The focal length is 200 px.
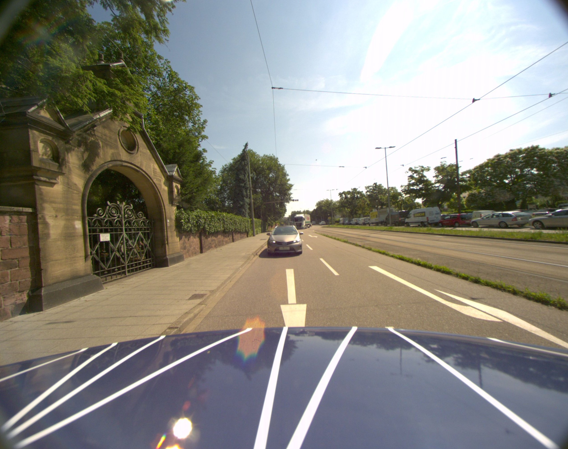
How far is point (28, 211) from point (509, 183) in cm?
6141

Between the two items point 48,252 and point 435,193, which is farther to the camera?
point 435,193

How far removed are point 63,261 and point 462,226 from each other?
32173 mm

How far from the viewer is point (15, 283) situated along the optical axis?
359cm

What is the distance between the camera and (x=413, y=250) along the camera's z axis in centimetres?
1004

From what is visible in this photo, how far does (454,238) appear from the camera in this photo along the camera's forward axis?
44.0 ft

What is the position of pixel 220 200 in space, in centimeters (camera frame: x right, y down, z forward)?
(-1166, -439, 3761)

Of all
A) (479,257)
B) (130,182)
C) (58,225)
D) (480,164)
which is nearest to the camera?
(58,225)

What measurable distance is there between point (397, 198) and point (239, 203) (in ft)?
97.9

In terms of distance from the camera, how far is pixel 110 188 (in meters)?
8.21

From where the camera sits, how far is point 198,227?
35.3 ft

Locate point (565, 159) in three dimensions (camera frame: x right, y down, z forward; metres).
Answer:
(48.42, -11.20, 34.79)

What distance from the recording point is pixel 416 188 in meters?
32.9

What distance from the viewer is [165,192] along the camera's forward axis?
8.09 metres

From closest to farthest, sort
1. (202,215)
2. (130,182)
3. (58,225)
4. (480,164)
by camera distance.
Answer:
(58,225), (130,182), (202,215), (480,164)

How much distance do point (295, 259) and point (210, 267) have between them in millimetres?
3677

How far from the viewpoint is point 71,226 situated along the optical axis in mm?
4946

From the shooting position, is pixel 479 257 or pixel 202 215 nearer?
pixel 479 257

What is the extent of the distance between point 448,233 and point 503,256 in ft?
26.5

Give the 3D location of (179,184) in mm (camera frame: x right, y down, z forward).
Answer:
(-4578, -1728, 8957)

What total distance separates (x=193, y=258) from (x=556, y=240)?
16.6 m

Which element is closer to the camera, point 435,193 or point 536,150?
point 435,193

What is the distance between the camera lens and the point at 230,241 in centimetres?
1727
